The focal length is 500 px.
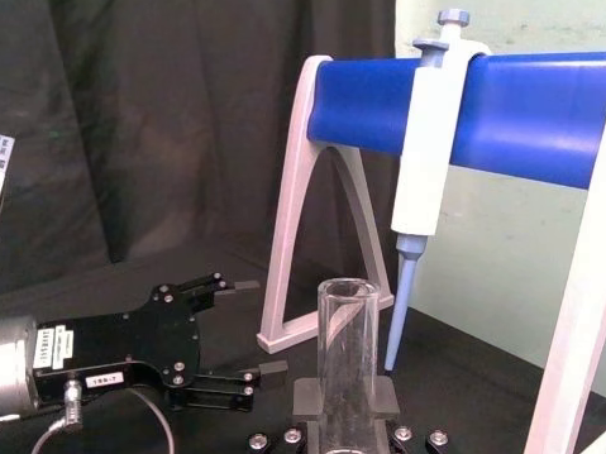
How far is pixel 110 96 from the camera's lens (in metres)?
0.67

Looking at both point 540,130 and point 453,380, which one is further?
point 453,380

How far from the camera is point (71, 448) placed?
15.08 inches

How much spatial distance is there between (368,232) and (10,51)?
467mm

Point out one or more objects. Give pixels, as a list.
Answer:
- tube [347,353]

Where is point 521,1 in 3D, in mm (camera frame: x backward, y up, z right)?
(-662, 301, 292)

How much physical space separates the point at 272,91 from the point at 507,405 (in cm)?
55.6

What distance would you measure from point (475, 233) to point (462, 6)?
353 mm

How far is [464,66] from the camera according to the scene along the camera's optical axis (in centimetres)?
30.0

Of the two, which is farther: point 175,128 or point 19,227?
point 175,128

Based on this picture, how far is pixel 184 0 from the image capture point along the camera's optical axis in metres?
0.68

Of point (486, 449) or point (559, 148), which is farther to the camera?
point (486, 449)

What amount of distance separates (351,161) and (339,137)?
76 mm

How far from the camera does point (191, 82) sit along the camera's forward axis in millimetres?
723

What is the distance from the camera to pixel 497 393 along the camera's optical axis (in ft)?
1.40

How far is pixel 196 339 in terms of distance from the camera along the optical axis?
32.1 cm

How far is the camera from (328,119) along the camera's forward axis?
1.407 feet

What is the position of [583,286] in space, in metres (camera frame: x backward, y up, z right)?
(-0.246, -0.030, 0.140)
